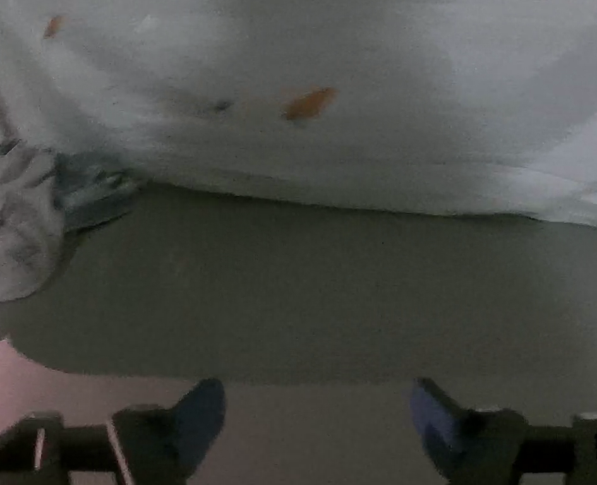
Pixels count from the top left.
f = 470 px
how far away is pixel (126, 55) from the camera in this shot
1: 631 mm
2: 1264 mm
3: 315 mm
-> 1
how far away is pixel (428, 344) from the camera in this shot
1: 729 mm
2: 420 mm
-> 2
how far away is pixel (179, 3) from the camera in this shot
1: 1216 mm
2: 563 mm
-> 2
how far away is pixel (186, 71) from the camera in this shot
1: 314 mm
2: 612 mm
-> 2
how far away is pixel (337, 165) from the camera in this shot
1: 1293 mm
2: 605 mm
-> 2
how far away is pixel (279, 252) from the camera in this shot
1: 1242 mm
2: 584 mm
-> 2
